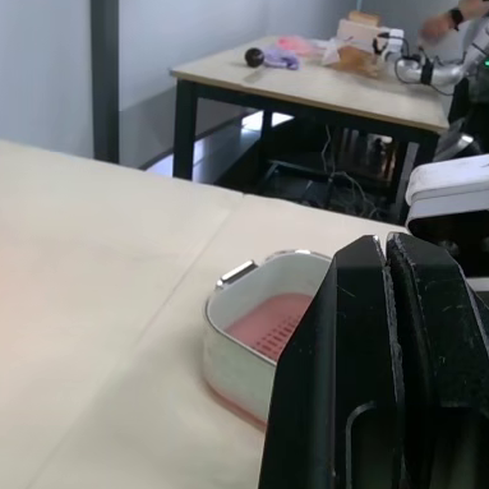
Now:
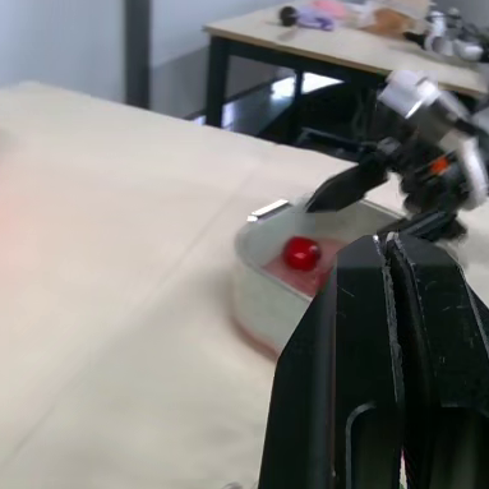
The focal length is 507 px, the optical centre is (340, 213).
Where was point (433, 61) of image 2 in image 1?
[396, 94]
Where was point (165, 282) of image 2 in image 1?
[138, 347]
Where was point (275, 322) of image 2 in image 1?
[243, 384]
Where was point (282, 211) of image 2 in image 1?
[249, 273]
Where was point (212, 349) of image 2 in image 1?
[185, 413]
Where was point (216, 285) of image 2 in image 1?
[187, 348]
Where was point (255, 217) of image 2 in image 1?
[222, 282]
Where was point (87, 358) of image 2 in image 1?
[64, 431]
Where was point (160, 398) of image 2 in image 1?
[135, 468]
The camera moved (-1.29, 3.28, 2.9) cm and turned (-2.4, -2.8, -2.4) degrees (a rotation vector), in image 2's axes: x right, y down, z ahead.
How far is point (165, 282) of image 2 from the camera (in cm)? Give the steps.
In image 1: (138, 347)
Lens distortion: small
Corrected for the turn = (138, 347) rotated by (2.4, 2.8, 2.4) degrees = (163, 315)
Disparity in y = 315 - 282 = 33 px
Pixels from centre = 315 - 213 = 102 px
Depth = (focal length × move down - pixels from centre × move ahead) / disparity = (507 × 3.28 - 102 × 2.9) / 33 = (1662.96 - 295.8) / 33 = 1367.16 / 33 = 41.4 cm
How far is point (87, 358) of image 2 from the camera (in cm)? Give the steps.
In image 1: (64, 431)
Lens distortion: too large to triangulate
Depth ≈ 33.7 cm
